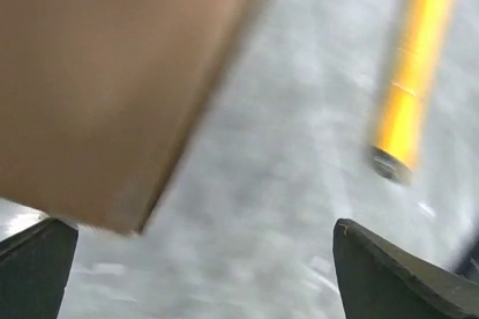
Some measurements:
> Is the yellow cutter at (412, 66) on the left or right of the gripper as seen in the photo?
Relative to the gripper, the yellow cutter at (412, 66) is on the right.
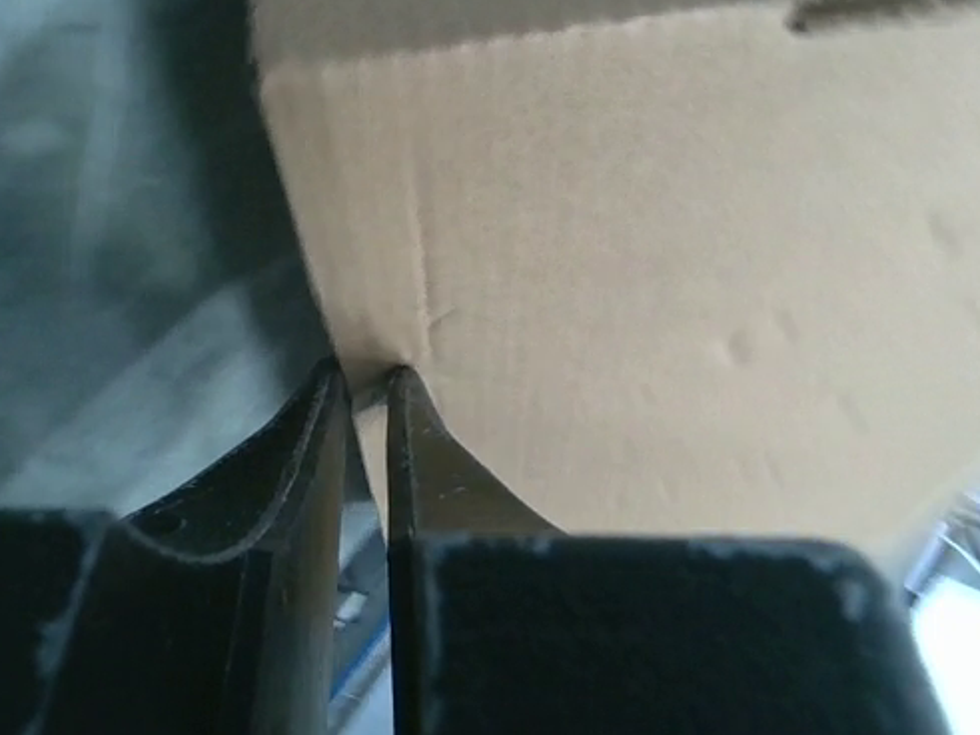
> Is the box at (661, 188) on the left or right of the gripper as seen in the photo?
Relative to the gripper, the box at (661, 188) is on the right.
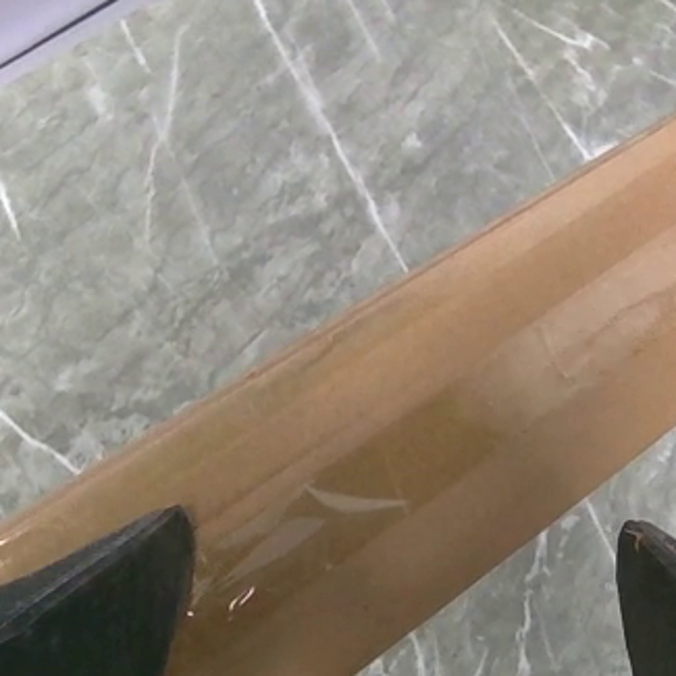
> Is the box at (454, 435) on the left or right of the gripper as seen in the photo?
Relative to the gripper, the box at (454, 435) is on the right.
